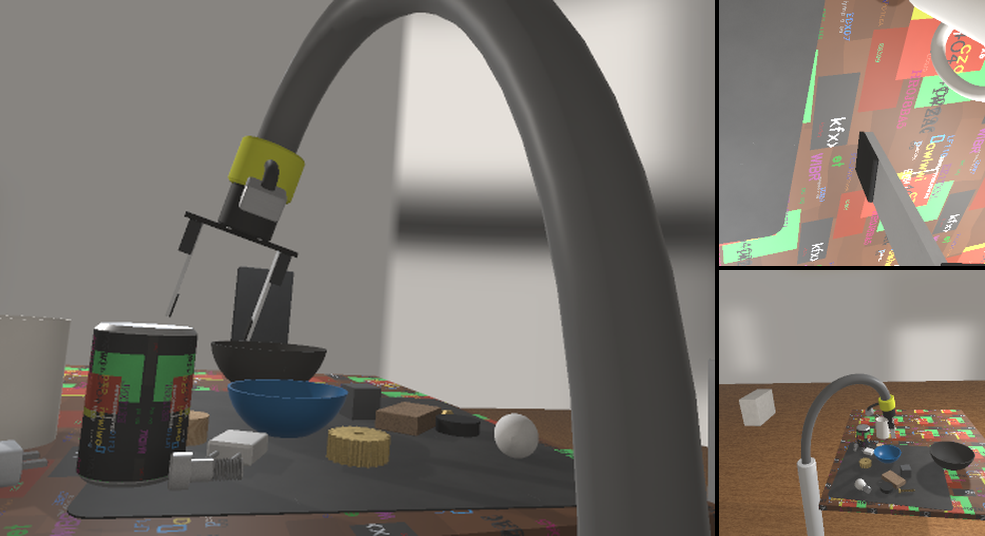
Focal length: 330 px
The front-to-back separation from the point at (842, 35) back to the point at (737, 241) is 10.8 centimeters.
Measured point to point, the point at (842, 35) and the point at (847, 32) are 0.4 centimeters apart.
Measured from the camera, the point at (847, 32) is 25.8 centimeters away.
Seen from the camera, the point at (865, 255) lies at a depth of 49.3 centimeters.
distance from the point at (737, 241) to the point at (865, 255) is roughly 19.0 centimeters
